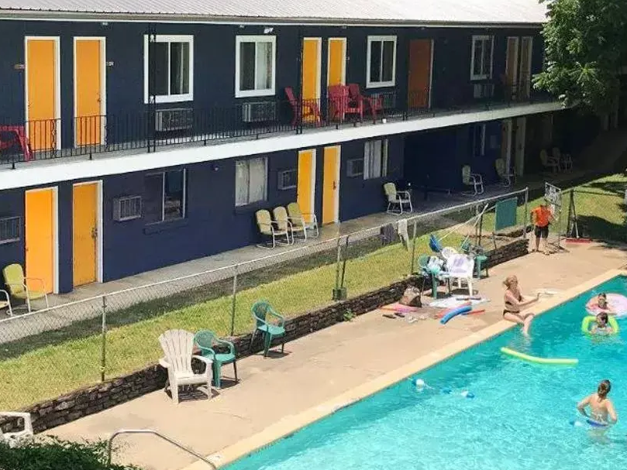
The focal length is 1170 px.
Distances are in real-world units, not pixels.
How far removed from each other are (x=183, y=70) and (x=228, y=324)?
7335 millimetres

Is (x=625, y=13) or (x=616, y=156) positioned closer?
(x=625, y=13)

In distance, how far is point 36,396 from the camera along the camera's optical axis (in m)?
16.5

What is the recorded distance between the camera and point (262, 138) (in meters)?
25.9

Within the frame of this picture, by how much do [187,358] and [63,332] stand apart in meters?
3.01

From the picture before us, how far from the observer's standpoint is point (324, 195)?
31754 mm

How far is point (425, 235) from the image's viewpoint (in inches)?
1184

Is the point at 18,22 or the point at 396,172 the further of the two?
the point at 396,172

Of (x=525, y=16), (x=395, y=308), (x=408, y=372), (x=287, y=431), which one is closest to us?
(x=287, y=431)

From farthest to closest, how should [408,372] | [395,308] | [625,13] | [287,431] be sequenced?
1. [625,13]
2. [395,308]
3. [408,372]
4. [287,431]

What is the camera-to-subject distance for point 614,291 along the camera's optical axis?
2785 centimetres

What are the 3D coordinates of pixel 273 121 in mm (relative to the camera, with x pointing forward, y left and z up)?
(28821, 1001, 2793)

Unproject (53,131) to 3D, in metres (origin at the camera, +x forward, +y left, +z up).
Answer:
(22.16, 4.98, 1.99)

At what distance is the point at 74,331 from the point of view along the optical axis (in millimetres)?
19931

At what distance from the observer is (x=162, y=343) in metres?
17.8

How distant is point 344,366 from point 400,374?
0.96 m

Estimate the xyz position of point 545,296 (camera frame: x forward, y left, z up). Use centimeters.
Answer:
(2598, -508, -136)

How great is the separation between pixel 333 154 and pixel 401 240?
435cm

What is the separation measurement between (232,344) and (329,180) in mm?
13410

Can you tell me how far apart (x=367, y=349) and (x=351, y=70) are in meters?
12.6

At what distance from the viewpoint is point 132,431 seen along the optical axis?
43.7 feet

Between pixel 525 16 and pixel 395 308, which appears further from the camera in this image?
pixel 525 16

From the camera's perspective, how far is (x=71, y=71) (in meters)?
22.6
